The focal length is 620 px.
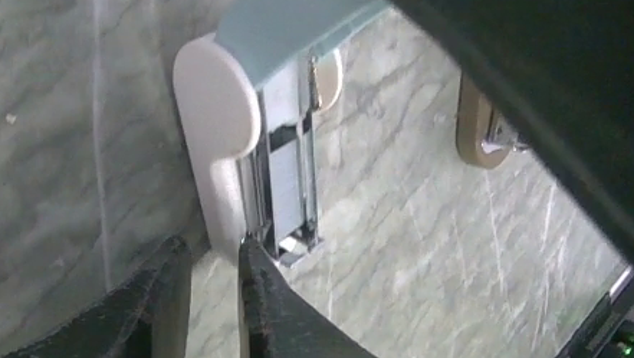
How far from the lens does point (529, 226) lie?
0.28 metres

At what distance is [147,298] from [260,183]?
4.7 cm

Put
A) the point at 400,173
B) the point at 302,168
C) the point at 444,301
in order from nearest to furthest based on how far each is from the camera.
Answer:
the point at 302,168, the point at 400,173, the point at 444,301

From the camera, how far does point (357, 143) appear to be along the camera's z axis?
0.619ft

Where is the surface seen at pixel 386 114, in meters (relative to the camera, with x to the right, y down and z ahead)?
(0.020, -0.020, 0.195)

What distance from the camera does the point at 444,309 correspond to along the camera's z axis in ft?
0.82

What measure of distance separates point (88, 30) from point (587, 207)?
0.10m

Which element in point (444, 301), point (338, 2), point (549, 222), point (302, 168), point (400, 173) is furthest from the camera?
point (549, 222)

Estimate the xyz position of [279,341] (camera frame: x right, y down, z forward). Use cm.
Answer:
(-0.5, 2.2, 8.4)

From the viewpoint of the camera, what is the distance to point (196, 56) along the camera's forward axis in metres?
0.13

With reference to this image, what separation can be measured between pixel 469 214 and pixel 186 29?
0.15 meters

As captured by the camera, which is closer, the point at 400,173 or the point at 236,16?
the point at 236,16

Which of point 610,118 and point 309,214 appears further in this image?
point 309,214

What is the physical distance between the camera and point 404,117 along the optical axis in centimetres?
20.2

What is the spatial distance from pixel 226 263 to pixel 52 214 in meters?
0.05

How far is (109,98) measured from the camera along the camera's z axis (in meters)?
0.13

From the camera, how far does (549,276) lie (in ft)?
1.03

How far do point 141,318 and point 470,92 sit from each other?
15.7 cm

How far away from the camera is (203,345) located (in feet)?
0.54

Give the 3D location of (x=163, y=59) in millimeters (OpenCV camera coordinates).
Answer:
(-34, -26, 135)

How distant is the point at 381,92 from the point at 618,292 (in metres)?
0.27

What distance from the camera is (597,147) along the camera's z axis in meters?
0.07
